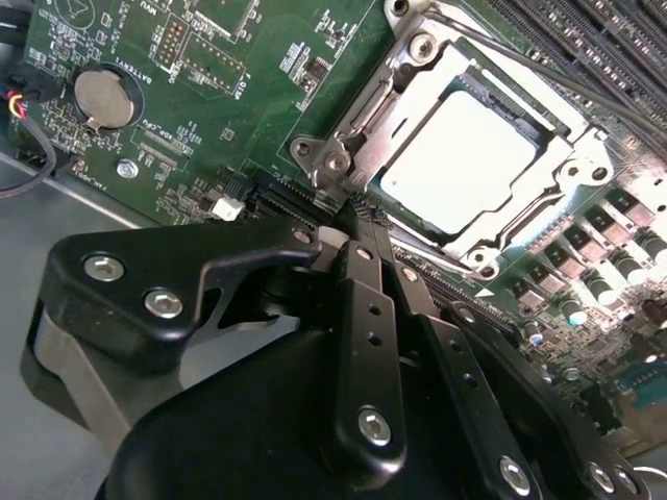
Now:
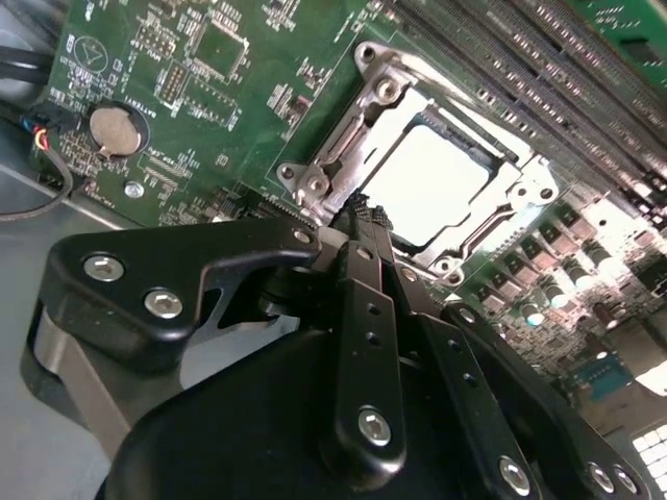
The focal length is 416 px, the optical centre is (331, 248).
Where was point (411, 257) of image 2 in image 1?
[440, 248]
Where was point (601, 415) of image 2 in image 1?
[647, 424]
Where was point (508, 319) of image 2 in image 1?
[545, 317]
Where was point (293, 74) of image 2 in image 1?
[311, 30]
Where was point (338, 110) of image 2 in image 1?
[363, 74]
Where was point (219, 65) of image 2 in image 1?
[224, 19]
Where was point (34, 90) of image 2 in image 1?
[13, 53]
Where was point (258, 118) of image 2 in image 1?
[270, 84]
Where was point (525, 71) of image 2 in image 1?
[588, 24]
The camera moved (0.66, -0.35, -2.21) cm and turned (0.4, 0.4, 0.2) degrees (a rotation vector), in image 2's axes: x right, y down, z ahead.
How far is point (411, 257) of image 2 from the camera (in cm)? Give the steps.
Same point in image 1: (440, 248)
Lens distortion: small
With the camera's turn undone = (440, 248) rotated by (-0.4, -0.4, -0.2) degrees = (437, 251)
Disparity in x = 437 - 411 = 26 px
Pixels from centre = 437 - 331 = 106 px
Depth = (focal length * move right - pixels from centre * move ahead) / disparity = (416 * 0.66 - 106 * (-2.21)) / 26 = (274.56 - (-234.26)) / 26 = 508.82 / 26 = 19.6 cm
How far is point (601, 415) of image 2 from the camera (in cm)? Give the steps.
Same point in image 1: (647, 424)
Lens distortion: small
With the camera's turn undone = (647, 424) rotated by (-0.4, -0.4, -0.2) degrees = (644, 425)
Disparity in x = 644 - 601 = 43 px
Pixels from centre = 644 - 331 = 313 px
Depth = (focal length * move right - pixels from centre * move ahead) / disparity = (416 * 0.66 - 313 * (-2.21)) / 43 = (274.56 - (-691.73)) / 43 = 966.29 / 43 = 22.5 cm
